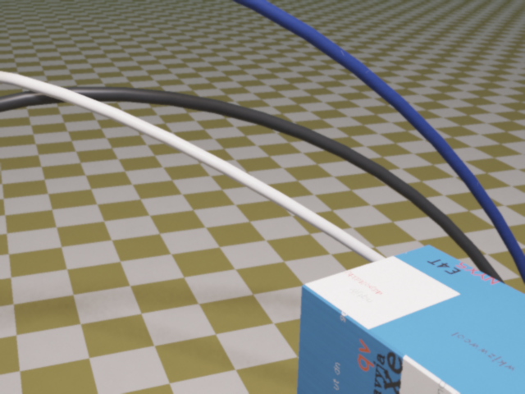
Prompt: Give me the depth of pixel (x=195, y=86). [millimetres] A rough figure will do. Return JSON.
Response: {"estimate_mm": 1358}

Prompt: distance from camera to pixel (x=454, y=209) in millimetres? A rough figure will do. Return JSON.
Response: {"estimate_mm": 818}

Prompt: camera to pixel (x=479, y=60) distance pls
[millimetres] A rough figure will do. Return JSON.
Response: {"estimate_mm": 1654}

